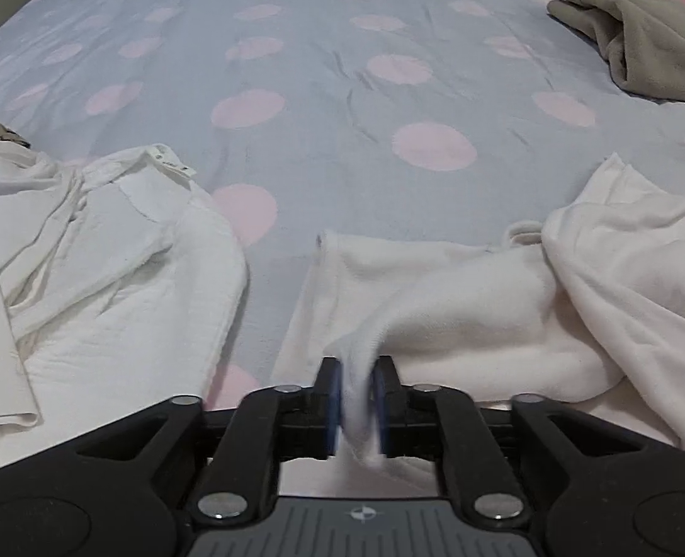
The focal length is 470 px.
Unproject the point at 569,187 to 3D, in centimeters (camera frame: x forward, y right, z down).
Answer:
(34.1, 18.3, -7.2)

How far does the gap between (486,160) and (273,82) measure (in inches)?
9.51

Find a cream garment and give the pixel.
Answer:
(580, 302)

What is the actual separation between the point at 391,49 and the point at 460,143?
0.21m

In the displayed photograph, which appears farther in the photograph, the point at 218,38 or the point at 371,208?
the point at 218,38

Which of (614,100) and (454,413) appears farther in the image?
(614,100)

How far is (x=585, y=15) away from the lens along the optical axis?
1.741 feet

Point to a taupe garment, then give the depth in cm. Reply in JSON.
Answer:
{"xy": [675, 44], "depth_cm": 41.8}

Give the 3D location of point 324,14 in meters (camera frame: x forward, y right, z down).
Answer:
(0.593, -0.029, -0.376)

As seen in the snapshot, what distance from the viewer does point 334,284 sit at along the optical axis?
0.919 ft

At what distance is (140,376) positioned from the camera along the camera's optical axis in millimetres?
249

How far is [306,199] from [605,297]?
0.23 meters

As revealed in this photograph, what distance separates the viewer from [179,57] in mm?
521

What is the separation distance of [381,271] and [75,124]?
0.39 m

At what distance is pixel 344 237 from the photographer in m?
0.30

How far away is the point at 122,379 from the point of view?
248mm

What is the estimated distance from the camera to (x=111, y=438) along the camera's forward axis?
77mm

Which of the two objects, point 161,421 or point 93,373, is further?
point 93,373

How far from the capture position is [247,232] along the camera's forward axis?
0.33 meters
